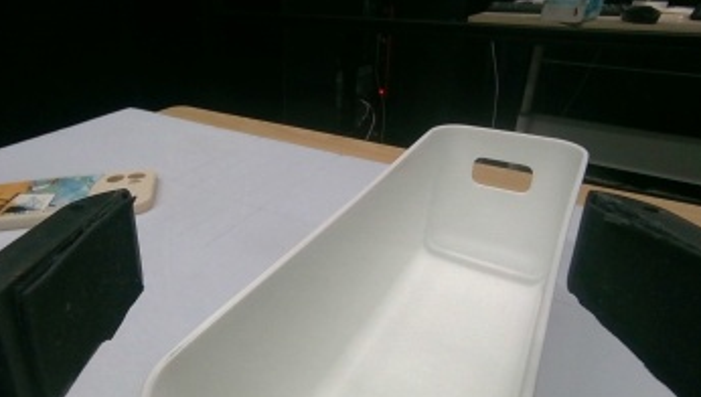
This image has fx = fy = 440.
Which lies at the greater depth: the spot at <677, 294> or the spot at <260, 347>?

the spot at <260, 347>

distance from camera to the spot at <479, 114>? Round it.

1.8 m

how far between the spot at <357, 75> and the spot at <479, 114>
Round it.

0.6 m

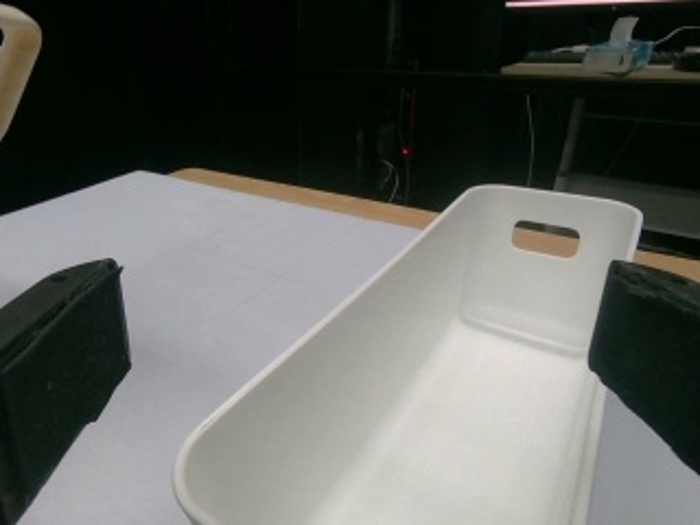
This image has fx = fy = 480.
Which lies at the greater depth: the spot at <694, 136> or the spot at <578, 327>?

the spot at <694, 136>

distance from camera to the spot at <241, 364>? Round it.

0.3 m

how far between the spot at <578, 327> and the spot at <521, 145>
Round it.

1.6 m

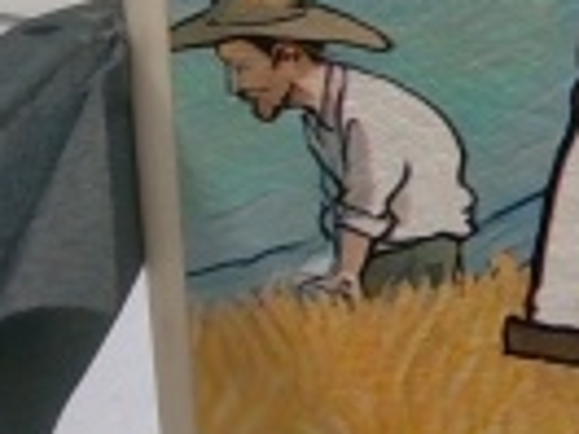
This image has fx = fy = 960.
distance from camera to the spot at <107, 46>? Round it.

0.1 m

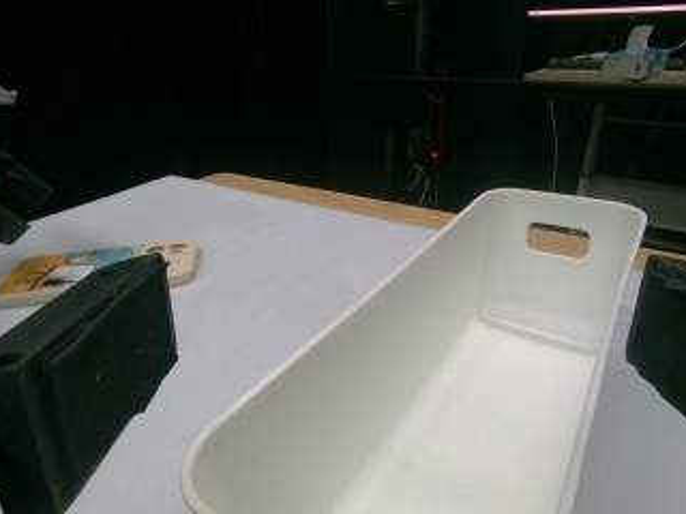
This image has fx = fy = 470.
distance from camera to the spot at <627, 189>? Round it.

1.6 m

